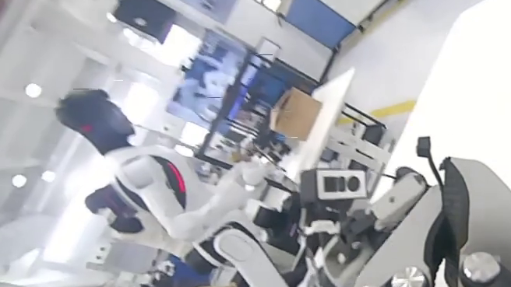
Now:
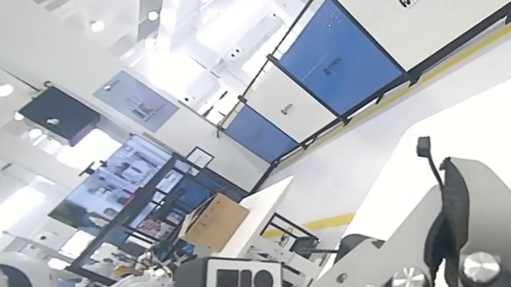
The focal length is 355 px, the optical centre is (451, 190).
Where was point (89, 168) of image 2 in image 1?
[182, 65]
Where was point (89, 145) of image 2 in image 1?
[175, 42]
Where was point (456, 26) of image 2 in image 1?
out of view
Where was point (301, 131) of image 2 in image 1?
[355, 11]
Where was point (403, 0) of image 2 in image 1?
out of view
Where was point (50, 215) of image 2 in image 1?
[166, 110]
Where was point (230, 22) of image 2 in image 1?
out of view
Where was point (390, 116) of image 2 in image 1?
out of view
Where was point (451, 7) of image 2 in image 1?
out of view
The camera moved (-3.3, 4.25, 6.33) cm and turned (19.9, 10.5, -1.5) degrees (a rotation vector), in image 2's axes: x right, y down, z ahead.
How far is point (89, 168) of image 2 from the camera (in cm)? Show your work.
Match in image 1: (182, 65)
Lens distortion: too large to triangulate
Depth by eye: about 385.8 cm
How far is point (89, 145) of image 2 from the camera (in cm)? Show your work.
Match in image 1: (175, 42)
Lens distortion: too large to triangulate
Depth by eye: about 401.2 cm
